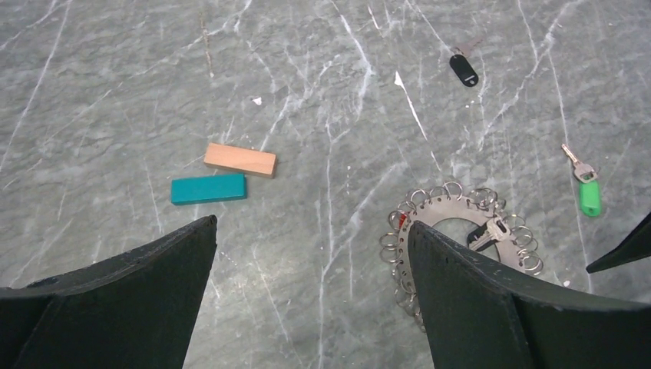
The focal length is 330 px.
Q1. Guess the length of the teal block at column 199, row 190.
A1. 7.8 cm

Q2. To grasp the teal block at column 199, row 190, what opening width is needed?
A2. 2.7 cm

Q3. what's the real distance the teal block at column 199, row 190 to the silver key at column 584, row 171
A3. 44.6 cm

